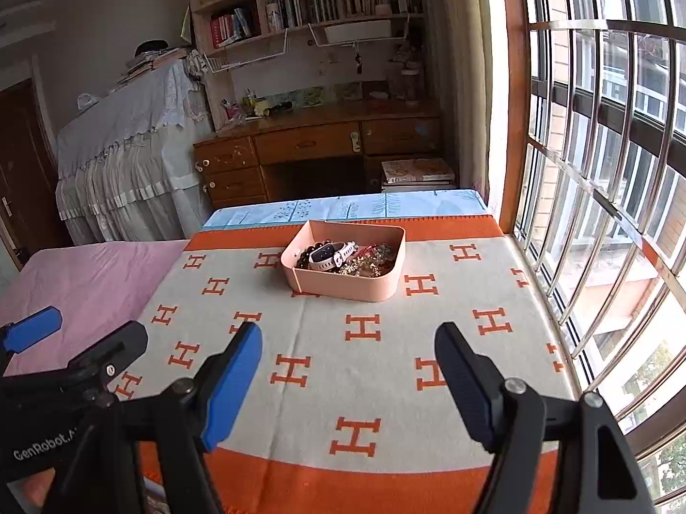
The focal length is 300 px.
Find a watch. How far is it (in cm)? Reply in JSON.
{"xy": [321, 260], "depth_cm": 47.7}
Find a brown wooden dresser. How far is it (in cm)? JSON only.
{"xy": [329, 149], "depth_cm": 123.1}
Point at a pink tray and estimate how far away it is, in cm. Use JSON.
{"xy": [361, 289], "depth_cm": 40.0}
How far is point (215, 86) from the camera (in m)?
1.366
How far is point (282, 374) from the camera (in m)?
0.330
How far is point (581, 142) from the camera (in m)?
0.537
